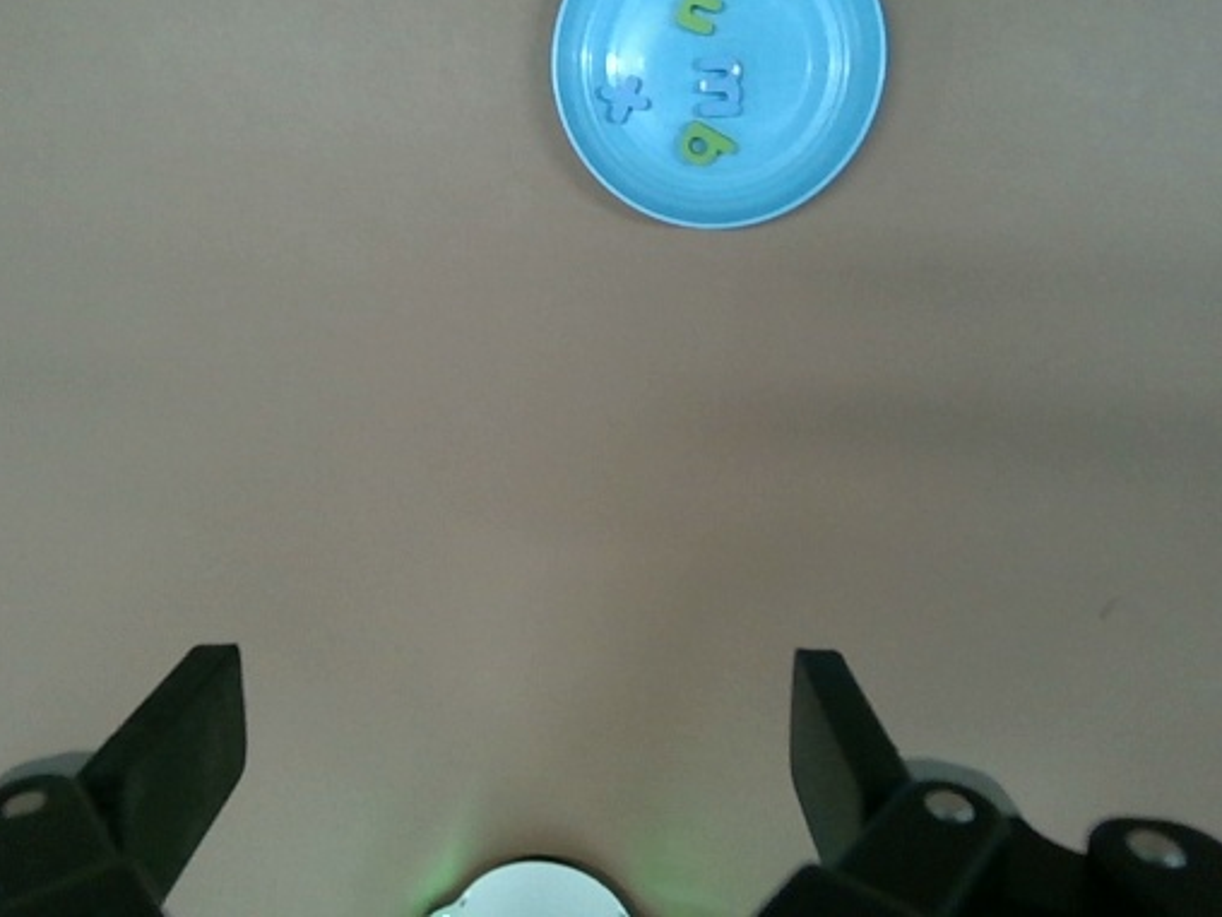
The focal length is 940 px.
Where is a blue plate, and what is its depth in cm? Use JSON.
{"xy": [720, 44], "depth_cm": 57.7}
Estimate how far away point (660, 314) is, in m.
0.621
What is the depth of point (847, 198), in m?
0.596
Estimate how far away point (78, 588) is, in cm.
69.8
